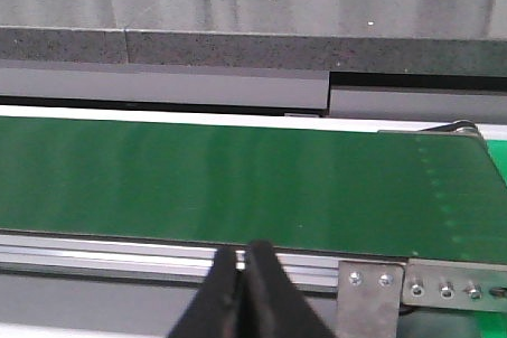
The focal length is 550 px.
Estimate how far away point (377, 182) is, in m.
0.364
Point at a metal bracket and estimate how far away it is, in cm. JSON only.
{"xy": [369, 285], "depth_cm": 29.8}
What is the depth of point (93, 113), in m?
0.640
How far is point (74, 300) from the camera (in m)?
0.369
